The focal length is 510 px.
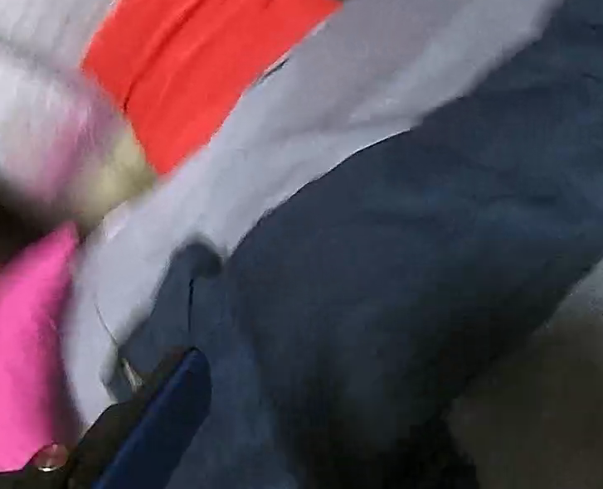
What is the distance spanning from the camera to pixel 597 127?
187mm

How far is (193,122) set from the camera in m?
0.76

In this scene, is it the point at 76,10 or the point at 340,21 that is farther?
the point at 76,10

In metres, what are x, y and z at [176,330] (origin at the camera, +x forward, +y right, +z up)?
(0.424, -0.109, -0.073)

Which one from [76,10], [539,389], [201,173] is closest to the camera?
[539,389]

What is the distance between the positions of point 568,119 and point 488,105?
49mm

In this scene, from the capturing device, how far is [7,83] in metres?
0.90

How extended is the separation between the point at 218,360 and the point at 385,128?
0.21m

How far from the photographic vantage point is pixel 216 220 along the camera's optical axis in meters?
0.55

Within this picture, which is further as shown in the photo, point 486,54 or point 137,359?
point 137,359

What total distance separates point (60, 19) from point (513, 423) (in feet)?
3.24

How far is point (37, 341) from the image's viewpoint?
2.207ft

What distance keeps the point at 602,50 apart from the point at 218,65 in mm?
615

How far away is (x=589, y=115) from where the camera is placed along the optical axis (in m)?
0.19

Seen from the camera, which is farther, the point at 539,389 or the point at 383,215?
the point at 383,215

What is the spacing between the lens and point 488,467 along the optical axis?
19.3 centimetres

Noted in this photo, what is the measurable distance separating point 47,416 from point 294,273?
1.926 feet

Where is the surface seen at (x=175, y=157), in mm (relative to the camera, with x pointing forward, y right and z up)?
(791, -205, 134)

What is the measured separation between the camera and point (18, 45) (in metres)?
0.85

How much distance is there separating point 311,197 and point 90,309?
21.25 inches

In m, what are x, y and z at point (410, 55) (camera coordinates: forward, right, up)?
(0.397, 0.088, 0.158)

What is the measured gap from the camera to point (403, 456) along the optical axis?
0.20m

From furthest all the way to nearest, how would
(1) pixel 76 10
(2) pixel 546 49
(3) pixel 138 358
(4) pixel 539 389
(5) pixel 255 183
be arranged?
1. (1) pixel 76 10
2. (5) pixel 255 183
3. (3) pixel 138 358
4. (2) pixel 546 49
5. (4) pixel 539 389
